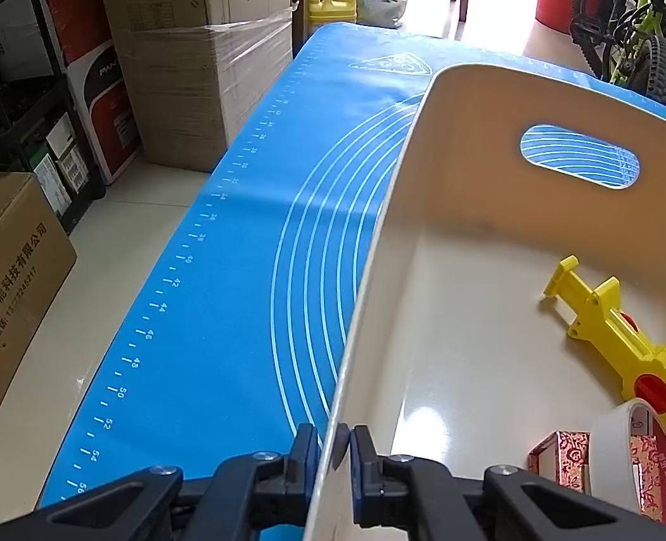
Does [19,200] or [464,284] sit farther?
[19,200]

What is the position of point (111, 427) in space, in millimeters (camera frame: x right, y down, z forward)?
(-118, 80, 221)

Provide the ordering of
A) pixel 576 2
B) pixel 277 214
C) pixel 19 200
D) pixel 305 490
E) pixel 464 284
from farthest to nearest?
pixel 576 2, pixel 19 200, pixel 277 214, pixel 464 284, pixel 305 490

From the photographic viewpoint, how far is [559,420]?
224 millimetres

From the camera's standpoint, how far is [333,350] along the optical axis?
0.827ft

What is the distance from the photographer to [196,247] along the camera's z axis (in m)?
0.30

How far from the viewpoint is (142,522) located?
6.3 cm

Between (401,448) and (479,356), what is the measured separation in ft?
0.23

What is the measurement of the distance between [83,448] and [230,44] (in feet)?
2.68

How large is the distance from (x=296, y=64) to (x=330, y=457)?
0.44m

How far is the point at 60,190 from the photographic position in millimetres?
876

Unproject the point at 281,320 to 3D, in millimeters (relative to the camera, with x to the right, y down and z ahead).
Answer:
(-29, 28, 264)

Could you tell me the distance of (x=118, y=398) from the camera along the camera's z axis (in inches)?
9.09

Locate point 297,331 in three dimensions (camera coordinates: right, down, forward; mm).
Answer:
(-20, 34, 260)

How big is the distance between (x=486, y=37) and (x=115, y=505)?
1923mm

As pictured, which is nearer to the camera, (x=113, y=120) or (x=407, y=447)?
(x=407, y=447)

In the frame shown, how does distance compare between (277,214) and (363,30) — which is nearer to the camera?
(277,214)

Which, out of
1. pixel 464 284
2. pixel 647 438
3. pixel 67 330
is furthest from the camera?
pixel 67 330

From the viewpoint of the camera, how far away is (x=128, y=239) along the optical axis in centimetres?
92.1

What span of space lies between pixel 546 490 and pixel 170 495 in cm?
6.9

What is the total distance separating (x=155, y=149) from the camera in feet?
3.42

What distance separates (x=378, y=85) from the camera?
436mm

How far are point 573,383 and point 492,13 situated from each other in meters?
2.08
